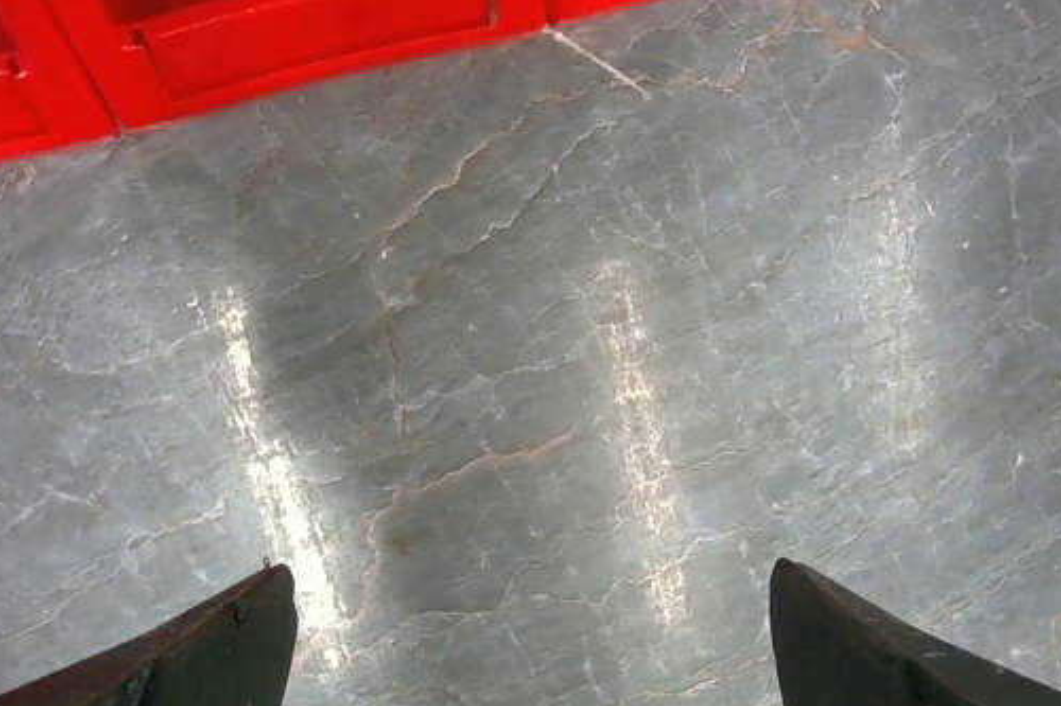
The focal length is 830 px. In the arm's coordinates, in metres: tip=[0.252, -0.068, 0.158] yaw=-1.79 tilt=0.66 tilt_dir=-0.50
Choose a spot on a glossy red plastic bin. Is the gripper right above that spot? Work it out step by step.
Glossy red plastic bin: at (177, 39)
Where the gripper would land: (442, 433)
Error right in the picture ≈ -0.067 m
Error up in the picture ≈ 0.111 m
Picture right, in the arm's axes = (cos(yaw), sin(yaw)) = (cos(-1.79), sin(-1.79)) = (-0.217, -0.976)
Picture up, in the arm's axes = (-sin(yaw), cos(yaw)) = (0.976, -0.217)
Move = error right × picture right + error up × picture up = -0.067 × (-0.217, -0.976) + 0.111 × (0.976, -0.217) = (0.123, 0.041) m
New position = tip + move = (0.252, -0.068) + (0.123, 0.041) = (0.375, -0.027) m
Distance to move = √(0.123² + 0.041²) = 0.130 m
Lined up (within 0.02 m)? 0.130 ≥ 0.02, so no
